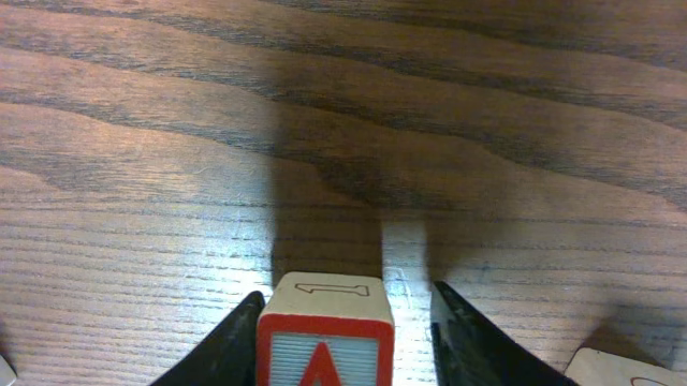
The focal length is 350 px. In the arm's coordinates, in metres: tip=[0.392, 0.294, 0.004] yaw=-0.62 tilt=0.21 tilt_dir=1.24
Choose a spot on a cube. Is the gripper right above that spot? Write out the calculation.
Cube: pixel (324, 345)
Where the gripper would land: (339, 318)
Gap right in the image ≈ -0.002 m
Gap up in the image ≈ 0.005 m (measured in the arm's xy plane; from this camera angle, the point appears below the landing spot)
Image right, in the arm's axes = (cos(yaw), sin(yaw)) = (cos(-0.62), sin(-0.62)) = (0.814, -0.581)
Image up, in the arm's axes = (-sin(yaw), cos(yaw)) = (0.581, 0.814)
Move = gap right * image right + gap up * image up = -0.002 * (0.814, -0.581) + 0.005 * (0.581, 0.814) = (0.001, 0.005) m
New position = tip + move = (0.392, 0.294) + (0.001, 0.005) = (0.393, 0.299) m
Length of the move = sqrt(0.001^2 + 0.005^2) = 0.005 m
Lined up (within 0.02 m)? 0.005 < 0.02, so yes
